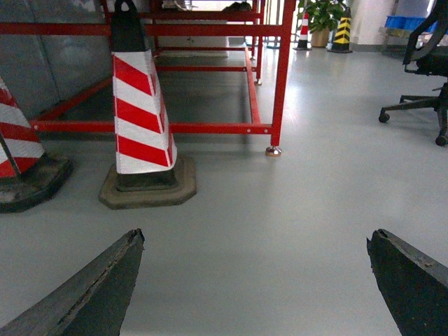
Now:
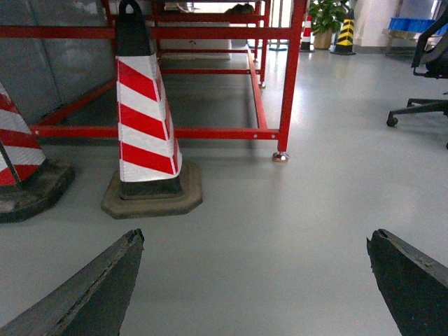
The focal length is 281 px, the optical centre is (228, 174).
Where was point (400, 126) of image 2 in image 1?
[391, 122]
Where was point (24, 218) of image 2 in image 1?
[24, 209]
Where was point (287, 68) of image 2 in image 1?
[279, 65]
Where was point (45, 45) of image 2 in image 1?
[43, 43]
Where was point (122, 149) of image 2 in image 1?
[118, 142]
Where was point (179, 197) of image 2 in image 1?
[174, 188]
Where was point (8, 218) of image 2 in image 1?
[8, 209]
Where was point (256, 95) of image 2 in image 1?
[251, 92]
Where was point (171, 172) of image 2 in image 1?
[166, 164]
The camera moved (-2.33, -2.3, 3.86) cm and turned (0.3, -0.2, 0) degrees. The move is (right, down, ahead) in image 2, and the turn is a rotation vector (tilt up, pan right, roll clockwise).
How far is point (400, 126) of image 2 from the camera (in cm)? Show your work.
In image 1: (391, 122)
Lens distortion: small
With the camera's turn undone = (391, 122) rotated by (-0.3, 0.2, 0) degrees = (392, 123)
Shift in x = 392 - 400 = -8 px, too small to triangulate
Depth: about 171.6 cm
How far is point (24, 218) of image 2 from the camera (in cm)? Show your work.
In image 1: (24, 209)
Lens distortion: small
With the camera's turn undone = (24, 209) rotated by (-0.3, 0.2, 0) degrees = (25, 210)
Shift in y = 210 - 218 = -8 px, too small to triangulate
Depth: about 95.4 cm
